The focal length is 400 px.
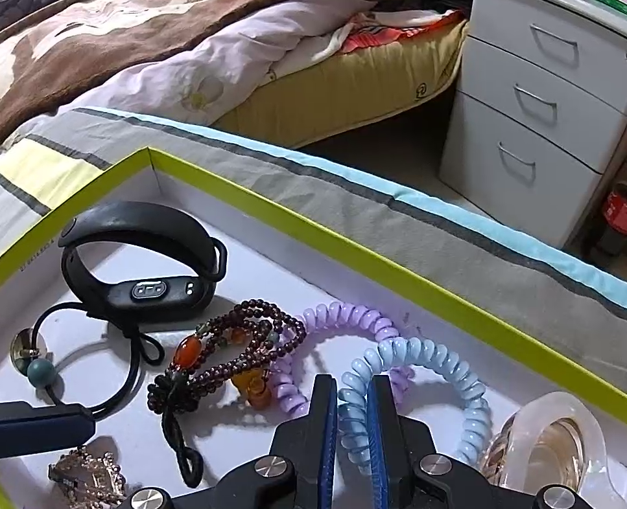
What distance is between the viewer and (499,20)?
634mm

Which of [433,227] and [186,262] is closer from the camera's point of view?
[186,262]

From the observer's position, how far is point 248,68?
0.546 meters

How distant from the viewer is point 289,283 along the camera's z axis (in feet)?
0.557

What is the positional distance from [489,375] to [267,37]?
23.38 inches

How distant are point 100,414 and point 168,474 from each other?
37 millimetres

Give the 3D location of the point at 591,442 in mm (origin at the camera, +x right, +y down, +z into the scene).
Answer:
(82, 55, 88)

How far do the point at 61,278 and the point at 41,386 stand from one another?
0.063m

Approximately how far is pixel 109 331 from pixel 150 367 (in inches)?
1.14

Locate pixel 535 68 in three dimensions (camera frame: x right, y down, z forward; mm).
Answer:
(419, -376, 630)

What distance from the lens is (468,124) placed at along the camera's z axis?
843 mm

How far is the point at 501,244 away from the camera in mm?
184

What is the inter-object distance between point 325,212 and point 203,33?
52.8 cm

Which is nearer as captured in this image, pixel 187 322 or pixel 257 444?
pixel 257 444

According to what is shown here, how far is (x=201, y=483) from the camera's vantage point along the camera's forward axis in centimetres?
11.5

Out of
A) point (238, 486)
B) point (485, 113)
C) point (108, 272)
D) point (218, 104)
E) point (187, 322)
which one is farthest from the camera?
point (485, 113)

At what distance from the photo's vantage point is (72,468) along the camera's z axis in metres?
0.108

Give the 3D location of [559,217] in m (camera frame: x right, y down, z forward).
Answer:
(0.534, -0.091, 0.752)

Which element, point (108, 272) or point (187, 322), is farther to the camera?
point (108, 272)

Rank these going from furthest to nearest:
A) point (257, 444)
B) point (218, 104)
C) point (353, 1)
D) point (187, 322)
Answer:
1. point (353, 1)
2. point (218, 104)
3. point (187, 322)
4. point (257, 444)

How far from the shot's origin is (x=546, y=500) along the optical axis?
5.6 cm

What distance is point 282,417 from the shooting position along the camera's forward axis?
130 mm

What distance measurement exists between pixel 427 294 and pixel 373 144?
3.394ft
